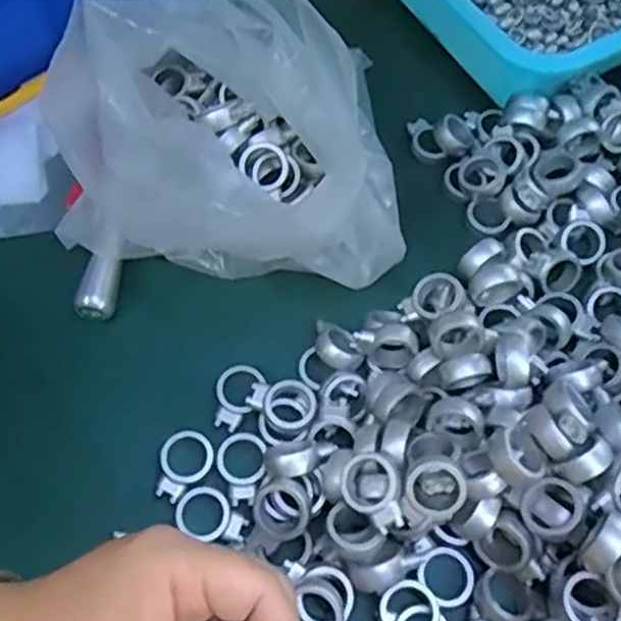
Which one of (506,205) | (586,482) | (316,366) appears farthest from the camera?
(506,205)

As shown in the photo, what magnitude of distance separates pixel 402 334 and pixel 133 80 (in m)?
0.183

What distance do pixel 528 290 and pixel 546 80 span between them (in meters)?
0.136

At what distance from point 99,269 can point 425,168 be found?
20.4cm

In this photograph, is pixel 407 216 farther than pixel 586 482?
Yes

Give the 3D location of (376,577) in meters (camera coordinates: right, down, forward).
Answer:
(0.028, 0.114, 0.311)

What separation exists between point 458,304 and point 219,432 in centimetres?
13.6

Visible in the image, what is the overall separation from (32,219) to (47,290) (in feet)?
0.156

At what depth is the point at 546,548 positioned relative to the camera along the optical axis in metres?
0.330

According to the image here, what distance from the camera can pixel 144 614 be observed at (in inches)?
9.02

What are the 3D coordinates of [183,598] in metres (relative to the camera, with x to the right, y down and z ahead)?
(-0.042, 0.094, 0.236)

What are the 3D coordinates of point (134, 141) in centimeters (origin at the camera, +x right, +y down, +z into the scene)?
(-8.6, -8.3, 34.6)

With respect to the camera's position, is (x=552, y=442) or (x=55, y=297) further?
(x=55, y=297)

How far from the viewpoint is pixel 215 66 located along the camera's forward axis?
0.365 metres

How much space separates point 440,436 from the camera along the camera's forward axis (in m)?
0.337

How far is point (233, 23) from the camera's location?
355 mm

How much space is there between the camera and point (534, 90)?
1.405 ft

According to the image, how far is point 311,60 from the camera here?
1.064 feet

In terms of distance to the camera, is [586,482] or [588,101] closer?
[586,482]

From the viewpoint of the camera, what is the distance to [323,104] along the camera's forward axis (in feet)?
1.018

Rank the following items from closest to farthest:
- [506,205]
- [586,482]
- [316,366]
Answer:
[586,482]
[316,366]
[506,205]

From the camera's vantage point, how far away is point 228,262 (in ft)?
1.304

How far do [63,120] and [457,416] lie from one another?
0.793ft
